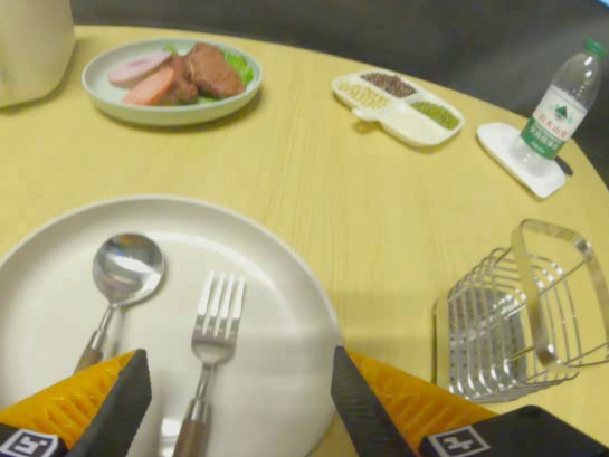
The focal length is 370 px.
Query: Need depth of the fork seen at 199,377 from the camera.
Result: 18.5 cm
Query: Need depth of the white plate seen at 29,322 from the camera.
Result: 16.9 cm
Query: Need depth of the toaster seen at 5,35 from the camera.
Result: 22.3 cm
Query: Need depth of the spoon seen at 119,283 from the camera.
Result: 20.2 cm
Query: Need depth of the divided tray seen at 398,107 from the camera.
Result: 43.6 cm
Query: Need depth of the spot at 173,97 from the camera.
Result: 33.5 cm
